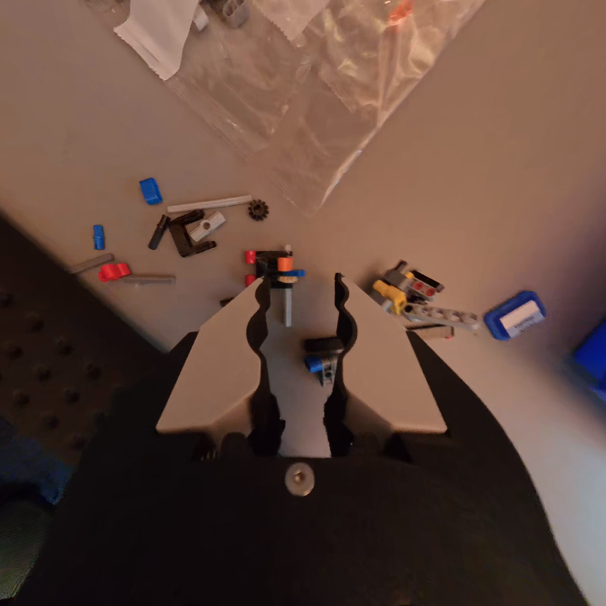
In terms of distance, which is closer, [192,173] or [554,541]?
[554,541]

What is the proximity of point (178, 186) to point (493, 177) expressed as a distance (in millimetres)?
208

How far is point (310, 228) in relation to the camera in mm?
171

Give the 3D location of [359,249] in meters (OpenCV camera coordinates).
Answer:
(0.038, -0.036, 0.173)

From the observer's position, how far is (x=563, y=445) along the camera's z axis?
189 millimetres

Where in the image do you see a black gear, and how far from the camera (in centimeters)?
[258, 210], 16.8 centimeters

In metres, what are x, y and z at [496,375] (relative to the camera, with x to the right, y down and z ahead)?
(0.140, 0.052, 0.183)

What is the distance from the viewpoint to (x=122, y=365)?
0.515 feet

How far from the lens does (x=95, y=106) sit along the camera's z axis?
16.0 centimetres

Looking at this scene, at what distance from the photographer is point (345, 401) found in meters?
0.071

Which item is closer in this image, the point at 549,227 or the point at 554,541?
the point at 554,541

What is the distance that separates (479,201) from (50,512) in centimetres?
53.9

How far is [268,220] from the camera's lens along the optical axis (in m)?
0.170

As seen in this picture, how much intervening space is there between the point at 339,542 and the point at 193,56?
23.5cm

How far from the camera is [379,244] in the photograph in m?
0.173

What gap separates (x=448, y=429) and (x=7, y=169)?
27.4 cm

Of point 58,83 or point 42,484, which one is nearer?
point 58,83

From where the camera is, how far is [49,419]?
161 mm

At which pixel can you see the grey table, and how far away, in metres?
(459, 197), 0.170 metres
